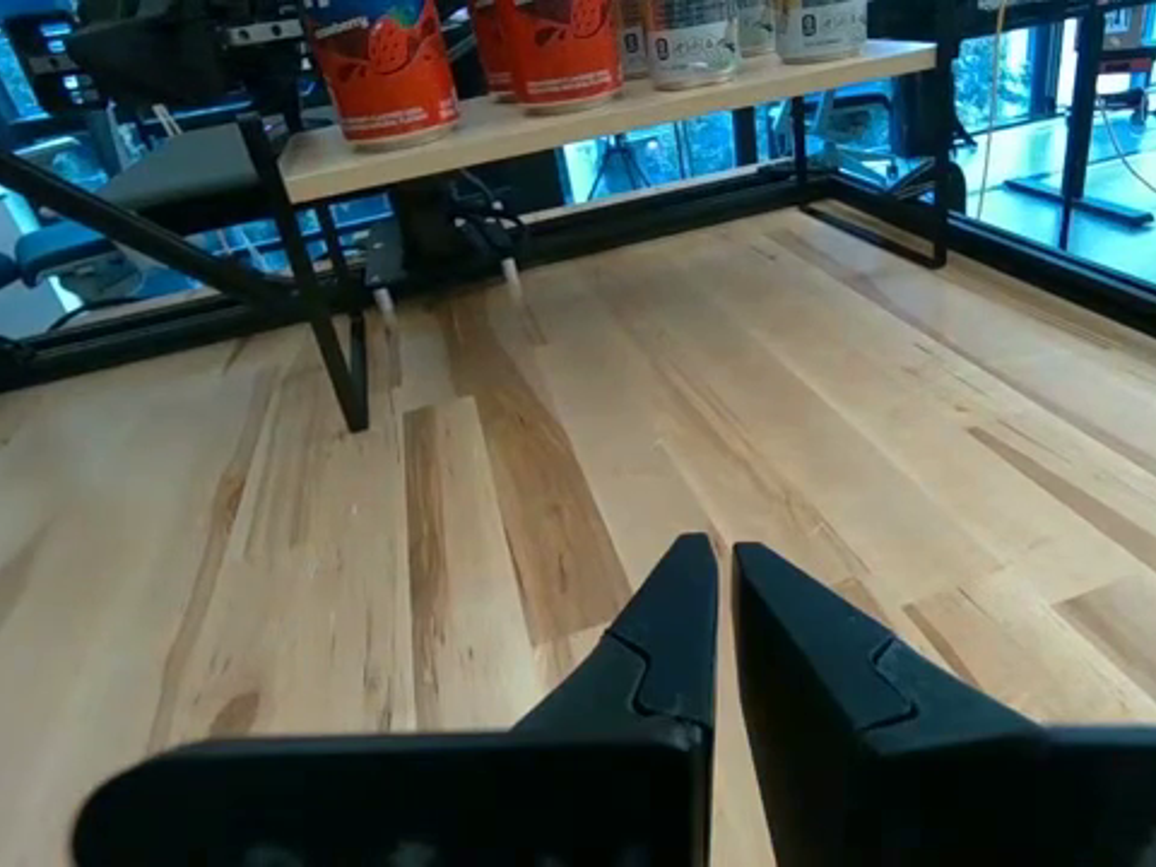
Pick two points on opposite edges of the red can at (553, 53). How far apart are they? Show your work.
Actual size ~ 6.0 cm
Endpoints: (512, 59), (617, 44)
Size in pixels = sqrt((617 - 512)**2 + (59 - 44)**2) = 106 px
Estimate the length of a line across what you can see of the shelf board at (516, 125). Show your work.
Actual size ~ 38.8 cm
Endpoints: (282, 172), (931, 44)
Size in pixels = sqrt((931 - 282)**2 + (172 - 44)**2) = 662 px
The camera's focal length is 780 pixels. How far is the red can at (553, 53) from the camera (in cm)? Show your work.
Distance = focal length * actual size / size in pixels = 780 * 6.0 / 106 = 44.2 cm
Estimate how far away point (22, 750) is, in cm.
28.4
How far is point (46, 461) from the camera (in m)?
0.489
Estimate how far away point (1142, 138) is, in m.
3.686
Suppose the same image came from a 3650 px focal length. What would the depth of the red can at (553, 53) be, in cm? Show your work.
Distance = focal length * actual size / size in pixels = 3650 * 6.0 / 106 = 206.6 cm
